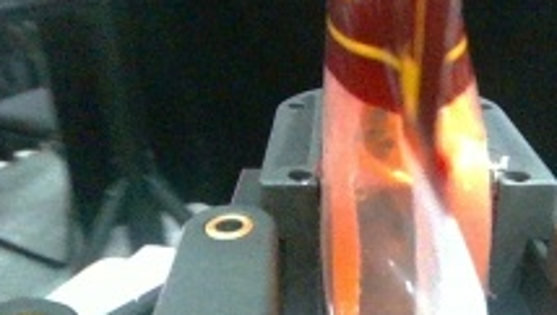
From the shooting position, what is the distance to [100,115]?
1488 millimetres

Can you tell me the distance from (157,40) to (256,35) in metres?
0.278

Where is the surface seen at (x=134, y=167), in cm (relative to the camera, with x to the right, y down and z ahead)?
(-37.4, 2.4, 152.8)

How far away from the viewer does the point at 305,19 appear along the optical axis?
120.9 cm

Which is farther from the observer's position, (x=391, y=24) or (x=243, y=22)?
(x=243, y=22)

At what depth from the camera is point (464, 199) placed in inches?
2.65

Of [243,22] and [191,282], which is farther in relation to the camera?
[243,22]

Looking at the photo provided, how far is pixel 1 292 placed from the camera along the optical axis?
5.414 feet

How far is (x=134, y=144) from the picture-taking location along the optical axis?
150.2cm

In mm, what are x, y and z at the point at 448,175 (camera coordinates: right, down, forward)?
(20, 2, 66)

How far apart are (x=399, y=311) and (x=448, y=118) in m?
0.024

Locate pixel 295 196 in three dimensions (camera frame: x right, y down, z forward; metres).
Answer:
(0.003, 0.005, 0.081)

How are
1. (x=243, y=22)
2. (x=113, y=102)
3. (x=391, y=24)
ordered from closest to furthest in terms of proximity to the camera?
(x=391, y=24) < (x=243, y=22) < (x=113, y=102)

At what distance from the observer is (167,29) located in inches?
54.64

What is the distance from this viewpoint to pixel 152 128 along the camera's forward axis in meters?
1.535

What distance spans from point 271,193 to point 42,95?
6.328 ft

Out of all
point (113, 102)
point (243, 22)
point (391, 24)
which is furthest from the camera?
point (113, 102)

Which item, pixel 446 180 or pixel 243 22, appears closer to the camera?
pixel 446 180

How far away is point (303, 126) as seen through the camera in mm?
99

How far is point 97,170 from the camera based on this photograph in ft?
5.042

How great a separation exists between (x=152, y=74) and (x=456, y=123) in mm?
1450

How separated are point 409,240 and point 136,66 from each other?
1.455 metres
